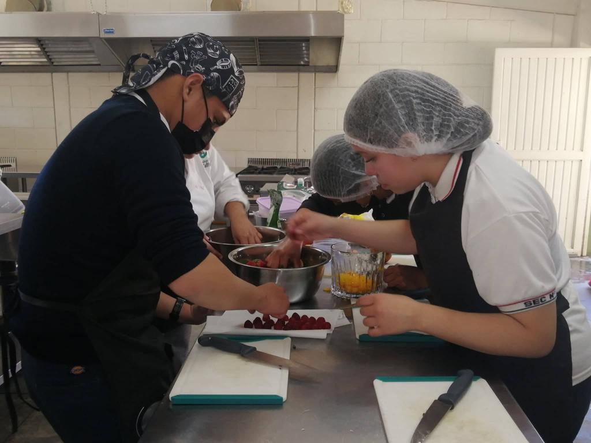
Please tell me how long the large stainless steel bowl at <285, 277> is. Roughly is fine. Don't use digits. twenty centimetres
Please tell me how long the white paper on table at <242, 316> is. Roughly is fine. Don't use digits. twenty-nine centimetres
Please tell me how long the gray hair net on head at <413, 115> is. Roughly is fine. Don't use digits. twenty-six centimetres
